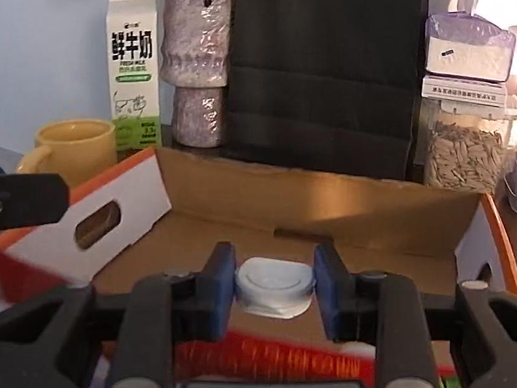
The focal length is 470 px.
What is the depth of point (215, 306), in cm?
9.6
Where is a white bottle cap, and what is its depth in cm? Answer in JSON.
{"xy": [271, 287], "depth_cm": 12.4}
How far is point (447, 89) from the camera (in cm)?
49.3
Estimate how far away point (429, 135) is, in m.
0.554
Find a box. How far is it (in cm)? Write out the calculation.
Pixel: (133, 35)
Endpoints: (108, 70), (158, 68)
Size in the image = sqrt((158 - 108)^2 + (70 - 68)^2) = 50 px
Real size: about 7.2 cm
Depth = focal length * real size / size in the image = 470 * 7.2 / 50 = 67.7 cm
